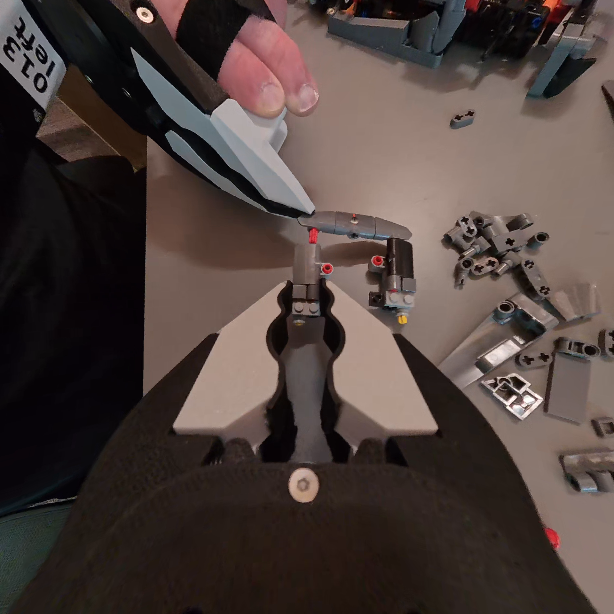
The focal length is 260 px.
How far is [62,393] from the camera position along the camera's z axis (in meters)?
0.20

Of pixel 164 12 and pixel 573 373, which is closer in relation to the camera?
pixel 164 12

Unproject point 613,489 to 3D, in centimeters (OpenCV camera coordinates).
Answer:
(13.8, 8.2, 11.6)

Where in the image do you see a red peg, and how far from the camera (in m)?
(327, 267), 0.151 m

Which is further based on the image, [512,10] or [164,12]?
[512,10]

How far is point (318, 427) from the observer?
5.97 inches

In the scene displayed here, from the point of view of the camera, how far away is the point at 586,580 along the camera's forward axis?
116mm

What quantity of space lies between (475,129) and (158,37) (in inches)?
7.48

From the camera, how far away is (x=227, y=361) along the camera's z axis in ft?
0.27

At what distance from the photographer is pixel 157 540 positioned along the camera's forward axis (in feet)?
0.14

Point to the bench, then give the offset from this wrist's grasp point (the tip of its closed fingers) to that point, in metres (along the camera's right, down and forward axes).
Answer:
(382, 159), offset (0.053, -0.090, 0.032)

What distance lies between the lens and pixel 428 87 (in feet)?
0.62

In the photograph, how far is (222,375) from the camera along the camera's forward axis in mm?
77

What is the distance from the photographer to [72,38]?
124mm

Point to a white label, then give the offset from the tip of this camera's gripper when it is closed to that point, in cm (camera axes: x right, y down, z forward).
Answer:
(23, 66), offset (-14.1, -10.4, -2.5)

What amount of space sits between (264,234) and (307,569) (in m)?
0.18

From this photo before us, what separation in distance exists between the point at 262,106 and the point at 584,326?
0.20 m

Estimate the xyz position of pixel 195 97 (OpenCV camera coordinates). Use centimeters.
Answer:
(-4.9, -9.1, 11.2)

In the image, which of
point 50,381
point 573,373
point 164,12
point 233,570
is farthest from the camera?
point 50,381

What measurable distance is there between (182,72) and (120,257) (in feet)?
0.62

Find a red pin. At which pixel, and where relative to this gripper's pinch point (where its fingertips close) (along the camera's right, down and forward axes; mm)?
(312,235), offset (3, -27, -3)
